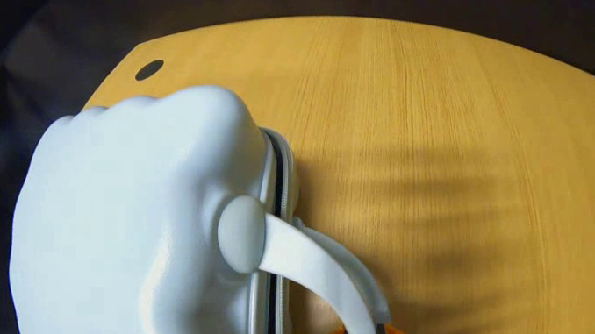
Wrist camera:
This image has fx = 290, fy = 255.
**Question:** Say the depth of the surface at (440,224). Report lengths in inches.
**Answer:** It's roughly 9.6 in from the lens.

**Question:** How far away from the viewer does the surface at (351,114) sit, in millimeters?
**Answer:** It's roughly 329 mm from the lens.

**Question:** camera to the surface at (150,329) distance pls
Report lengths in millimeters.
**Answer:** 100 mm from the camera.

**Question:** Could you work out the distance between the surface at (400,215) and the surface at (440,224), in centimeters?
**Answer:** About 4.3 cm apart.

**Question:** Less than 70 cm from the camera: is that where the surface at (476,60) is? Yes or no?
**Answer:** yes

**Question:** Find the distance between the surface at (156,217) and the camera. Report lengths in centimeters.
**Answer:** It's 12.1 cm away.

